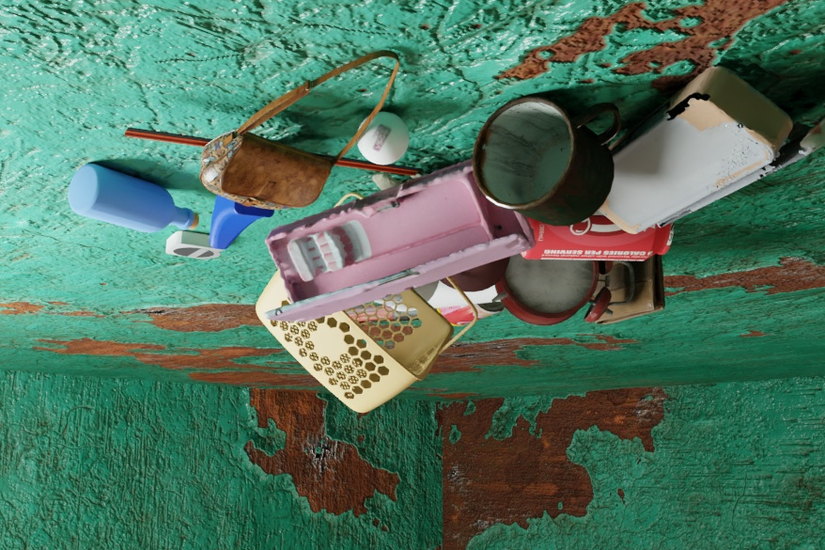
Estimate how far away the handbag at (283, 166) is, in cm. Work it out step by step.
Opposite edges: (205, 187), (400, 61)
Real size ~ 16.9 cm
Apparent size = sqrt((400 - 205)**2 + (187 - 61)**2) = 232 px
Focal length ~ 860 px
Depth = focal length * real size / apparent size = 860 * 16.9 / 232 = 62.6 cm
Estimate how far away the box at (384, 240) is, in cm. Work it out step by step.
Opposite edges: (267, 315), (530, 228)
Real size ~ 23.7 cm
Apparent size = sqrt((530 - 267)**2 + (315 - 228)**2) = 277 px
Depth = focal length * real size / apparent size = 860 * 23.7 / 277 = 73.6 cm
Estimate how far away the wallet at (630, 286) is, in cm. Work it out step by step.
Opposite edges: (605, 285), (664, 285)
Real size ~ 6.9 cm
Apparent size = 664 - 605 = 59 px
Depth = focal length * real size / apparent size = 860 * 6.9 / 59 = 100.6 cm
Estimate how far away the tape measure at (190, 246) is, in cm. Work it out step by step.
Opposite edges: (165, 243), (222, 250)
Real size ~ 6.9 cm
Apparent size = sqrt((222 - 165)**2 + (250 - 243)**2) = 57 px
Depth = focal length * real size / apparent size = 860 * 6.9 / 57 = 104.1 cm
